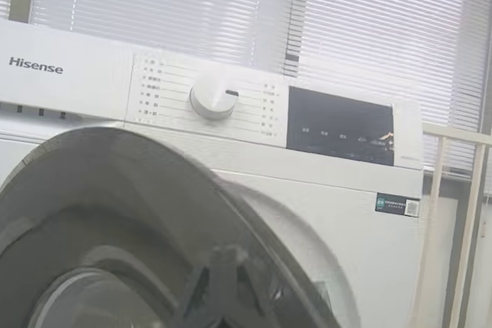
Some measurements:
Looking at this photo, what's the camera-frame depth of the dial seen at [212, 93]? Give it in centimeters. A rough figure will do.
Approximately 43 cm.
